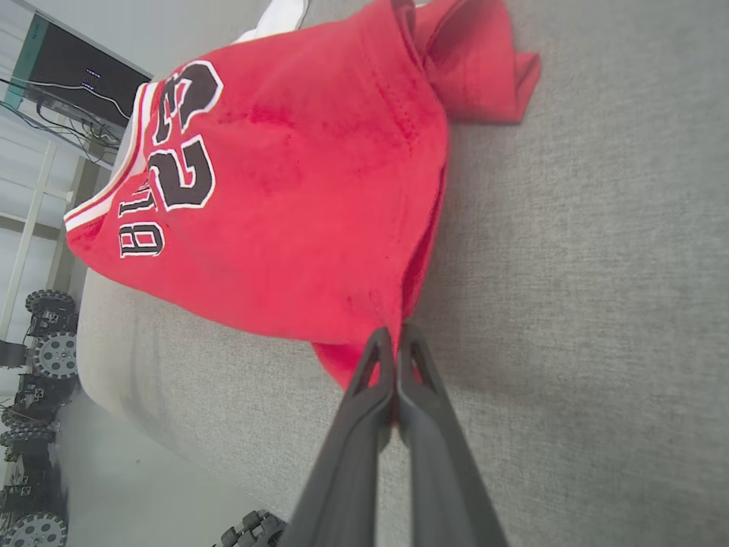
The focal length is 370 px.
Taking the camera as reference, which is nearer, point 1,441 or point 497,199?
point 497,199

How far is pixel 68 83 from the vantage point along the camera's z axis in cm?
159.9

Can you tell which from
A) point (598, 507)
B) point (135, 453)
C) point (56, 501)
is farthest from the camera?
point (56, 501)

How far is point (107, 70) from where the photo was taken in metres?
1.63

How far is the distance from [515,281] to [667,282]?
0.136 ft

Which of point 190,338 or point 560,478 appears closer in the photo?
point 560,478

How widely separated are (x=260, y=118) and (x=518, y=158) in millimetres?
126

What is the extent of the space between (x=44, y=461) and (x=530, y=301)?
90.34 inches

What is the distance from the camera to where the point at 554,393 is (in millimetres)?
107

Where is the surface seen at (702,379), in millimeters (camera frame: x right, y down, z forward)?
(84, 26, 83)

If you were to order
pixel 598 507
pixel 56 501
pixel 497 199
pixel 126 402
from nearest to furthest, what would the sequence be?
pixel 598 507 → pixel 497 199 → pixel 126 402 → pixel 56 501

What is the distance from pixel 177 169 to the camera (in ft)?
0.74

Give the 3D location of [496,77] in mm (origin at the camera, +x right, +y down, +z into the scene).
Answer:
(44, -66, 127)

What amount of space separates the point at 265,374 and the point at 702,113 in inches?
8.37

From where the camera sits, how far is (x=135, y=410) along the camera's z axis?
1.154 feet

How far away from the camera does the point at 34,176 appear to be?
220.7cm

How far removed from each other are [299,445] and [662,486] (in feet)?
0.50

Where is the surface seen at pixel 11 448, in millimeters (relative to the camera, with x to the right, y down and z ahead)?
(-1533, 757, 1595)

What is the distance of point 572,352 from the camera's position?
10.5 cm

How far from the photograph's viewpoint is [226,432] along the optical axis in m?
0.23

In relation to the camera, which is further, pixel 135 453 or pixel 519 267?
pixel 135 453

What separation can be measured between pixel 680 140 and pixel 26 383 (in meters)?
2.15

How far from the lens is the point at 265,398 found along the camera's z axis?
0.686 feet
